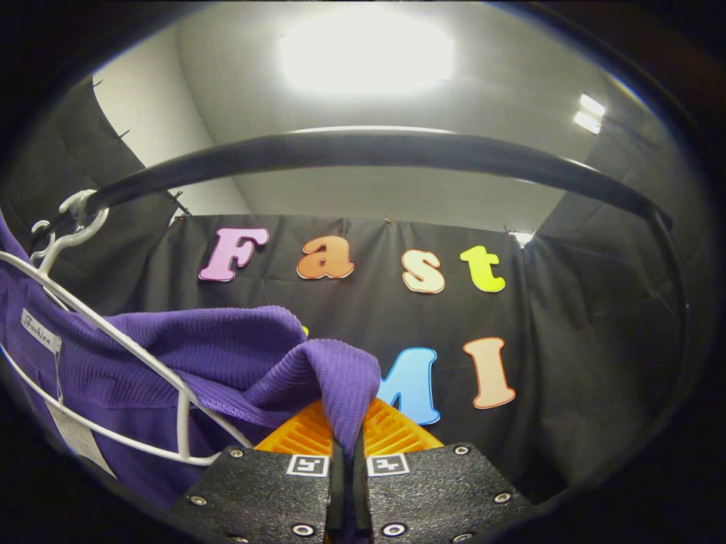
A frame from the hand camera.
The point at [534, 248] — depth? Looks like 930 millimetres.
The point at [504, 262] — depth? Looks like 1008 millimetres.
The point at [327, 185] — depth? Looks like 2343 millimetres.
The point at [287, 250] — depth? Looks like 961 millimetres.
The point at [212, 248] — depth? Looks like 910 millimetres.
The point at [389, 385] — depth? Looks like 637 millimetres.
